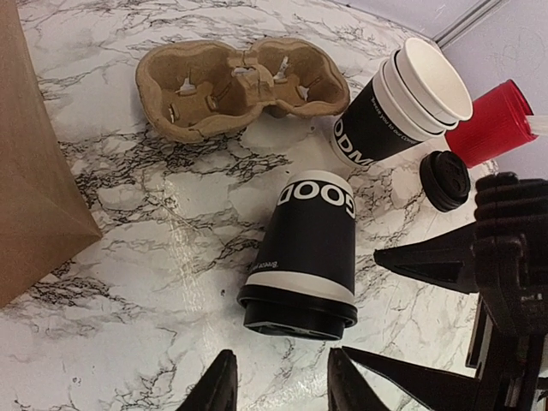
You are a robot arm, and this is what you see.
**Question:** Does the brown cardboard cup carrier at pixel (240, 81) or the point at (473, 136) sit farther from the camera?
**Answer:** point at (473, 136)

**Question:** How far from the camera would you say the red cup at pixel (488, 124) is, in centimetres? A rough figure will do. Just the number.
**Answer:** 37

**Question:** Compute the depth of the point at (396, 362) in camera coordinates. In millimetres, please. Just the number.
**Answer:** 118

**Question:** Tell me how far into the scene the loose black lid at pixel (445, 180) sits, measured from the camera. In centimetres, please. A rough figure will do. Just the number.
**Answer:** 35

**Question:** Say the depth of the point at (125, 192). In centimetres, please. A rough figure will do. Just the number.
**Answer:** 22

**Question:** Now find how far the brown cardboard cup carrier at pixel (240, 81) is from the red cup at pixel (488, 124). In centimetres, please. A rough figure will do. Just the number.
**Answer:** 39

